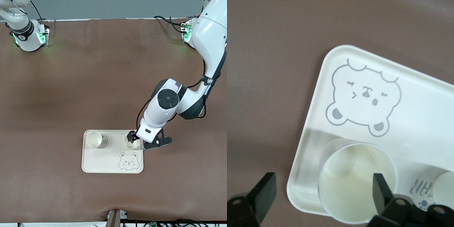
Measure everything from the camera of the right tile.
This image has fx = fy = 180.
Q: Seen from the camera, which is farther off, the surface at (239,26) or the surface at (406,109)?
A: The surface at (406,109)
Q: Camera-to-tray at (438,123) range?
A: 0.280 m
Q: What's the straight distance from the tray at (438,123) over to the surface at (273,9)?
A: 0.278 m
